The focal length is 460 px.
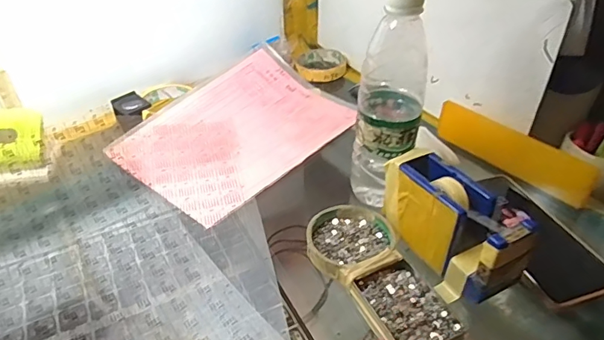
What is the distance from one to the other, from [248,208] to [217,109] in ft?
0.67

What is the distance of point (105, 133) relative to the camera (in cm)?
58.0

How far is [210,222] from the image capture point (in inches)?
19.73

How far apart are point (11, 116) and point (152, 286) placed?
0.31 meters

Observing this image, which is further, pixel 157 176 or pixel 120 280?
pixel 157 176

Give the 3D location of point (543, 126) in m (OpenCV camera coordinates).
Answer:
(0.288, -0.052, 0.583)

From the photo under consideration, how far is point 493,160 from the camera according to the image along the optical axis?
587 mm

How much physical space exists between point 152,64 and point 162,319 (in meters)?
0.53

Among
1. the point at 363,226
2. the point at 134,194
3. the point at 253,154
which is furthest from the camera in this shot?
the point at 253,154

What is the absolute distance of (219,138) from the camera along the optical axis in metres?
0.62

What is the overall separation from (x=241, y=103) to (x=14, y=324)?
0.41 m

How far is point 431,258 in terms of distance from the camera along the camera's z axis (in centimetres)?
44.4

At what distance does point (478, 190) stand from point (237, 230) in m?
0.24

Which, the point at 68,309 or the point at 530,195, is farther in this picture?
the point at 530,195

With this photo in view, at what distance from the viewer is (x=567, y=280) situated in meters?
0.60

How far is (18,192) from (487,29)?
577 mm

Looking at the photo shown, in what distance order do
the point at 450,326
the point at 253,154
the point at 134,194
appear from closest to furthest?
the point at 450,326 → the point at 134,194 → the point at 253,154

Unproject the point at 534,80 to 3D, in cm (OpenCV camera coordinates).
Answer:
(25.1, -9.7, 52.7)

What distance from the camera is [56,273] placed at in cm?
44.4

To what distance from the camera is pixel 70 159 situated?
55.2 centimetres

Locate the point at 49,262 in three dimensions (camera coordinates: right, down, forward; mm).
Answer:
(-261, 95, 458)

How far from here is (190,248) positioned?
469mm

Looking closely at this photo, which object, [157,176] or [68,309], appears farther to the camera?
[157,176]
